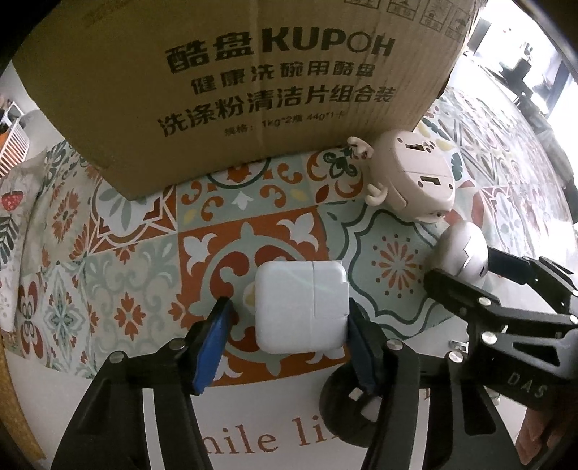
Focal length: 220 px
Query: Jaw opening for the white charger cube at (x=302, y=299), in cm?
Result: I'd estimate 4.3 cm.
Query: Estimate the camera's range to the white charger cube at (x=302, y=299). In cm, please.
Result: Around 9.7 cm.
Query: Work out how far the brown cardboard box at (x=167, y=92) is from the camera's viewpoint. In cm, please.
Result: Looks like 6.9 cm.
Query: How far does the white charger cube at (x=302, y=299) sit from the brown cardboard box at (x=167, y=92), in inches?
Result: Around 4.4 in, point to point.
